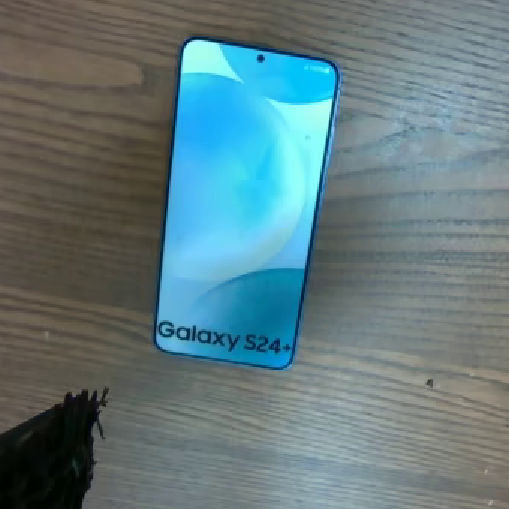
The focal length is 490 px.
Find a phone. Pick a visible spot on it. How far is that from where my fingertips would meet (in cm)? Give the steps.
Where the fingertips would meet: at (324, 430), depth ≈ 9.5 cm
Phone: at (256, 93), depth ≈ 22.5 cm
Forward = object depth - fingertip depth = 22.5 - 9.5 = 13.0 cm
Right of the fingertips ≈ -3.3 cm
Down from the fingertips ≈ -11.0 cm
Total distance = sqrt(forward^2 + right^2 + down^2) = sqrt(13.0^2 + (-3.3)^2 + (-11.0)^2) = 17.3 cm
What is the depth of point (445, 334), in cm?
26.6
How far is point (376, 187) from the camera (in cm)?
24.7
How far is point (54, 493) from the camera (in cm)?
8.4
